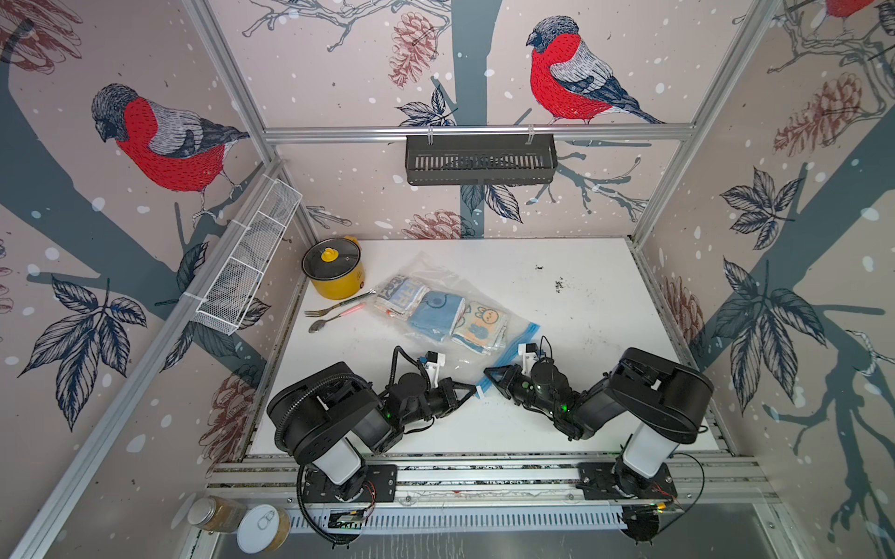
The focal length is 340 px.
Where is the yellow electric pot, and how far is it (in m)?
(333, 265), 1.090 m
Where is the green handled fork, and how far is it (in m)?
(308, 312), 1.034 m
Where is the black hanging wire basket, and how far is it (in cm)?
(432, 160), 95.0 cm
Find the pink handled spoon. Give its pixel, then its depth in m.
(317, 325), 1.014 m
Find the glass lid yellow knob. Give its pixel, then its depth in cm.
(325, 259), 100.4 cm
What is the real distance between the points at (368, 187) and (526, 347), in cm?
70.3
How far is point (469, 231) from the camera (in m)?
1.256
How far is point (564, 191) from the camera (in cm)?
112.7
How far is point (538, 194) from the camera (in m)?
1.140
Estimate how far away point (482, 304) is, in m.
1.042
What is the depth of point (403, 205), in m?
1.172
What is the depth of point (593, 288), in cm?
108.9
